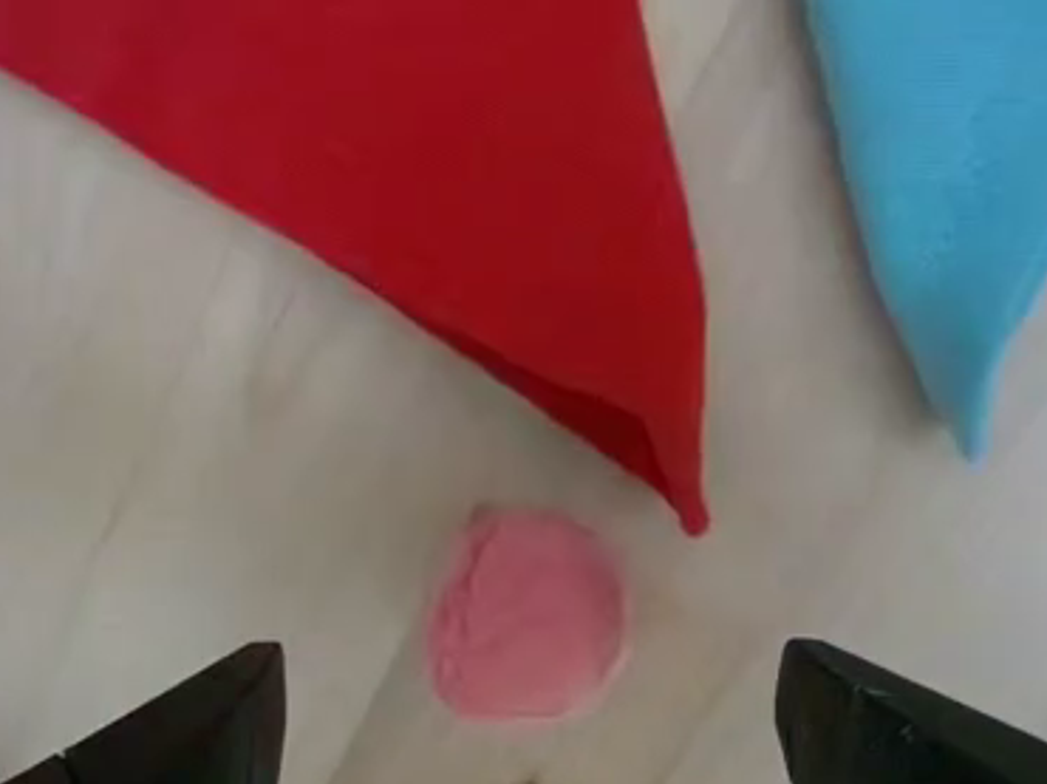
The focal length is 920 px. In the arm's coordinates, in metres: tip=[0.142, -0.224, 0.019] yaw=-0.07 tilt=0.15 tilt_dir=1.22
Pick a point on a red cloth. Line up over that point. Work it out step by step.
Red cloth: pixel (431, 131)
Where the gripper would land: (495, 640)
Gap right in the image: about -0.009 m
Gap up in the image: about 0.066 m
Image right, in the arm's axes = (cos(yaw), sin(yaw)) = (cos(-0.07), sin(-0.07)) = (0.998, -0.070)
Image up, in the arm's axes = (-sin(yaw), cos(yaw)) = (0.070, 0.998)
Move = gap right * image right + gap up * image up = -0.009 * (0.998, -0.070) + 0.066 * (0.070, 0.998) = (-0.004, 0.066) m
Target = tip + move = (0.142, -0.224) + (-0.004, 0.066) = (0.138, -0.158) m
Distance to move = sqrt((-0.004)^2 + 0.066^2) = 0.066 m
Lined up already (within 0.02 m)? 0.066 >= 0.02, so no
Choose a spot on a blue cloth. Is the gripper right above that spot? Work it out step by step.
Blue cloth: pixel (986, 89)
Where the gripper would land: (495, 640)
Gap right in the image: about 0.063 m
Gap up in the image: about 0.072 m
Image right, in the arm's axes = (cos(yaw), sin(yaw)) = (cos(-0.07), sin(-0.07)) = (0.998, -0.070)
Image up, in the arm's axes = (-sin(yaw), cos(yaw)) = (0.070, 0.998)
Move = gap right * image right + gap up * image up = 0.063 * (0.998, -0.070) + 0.072 * (0.070, 0.998) = (0.068, 0.067) m
Target = tip + move = (0.142, -0.224) + (0.068, 0.067) = (0.210, -0.157) m
Distance to move = sqrt(0.068^2 + 0.067^2) = 0.095 m
Lined up (within 0.02 m)? 0.095 >= 0.02, so no
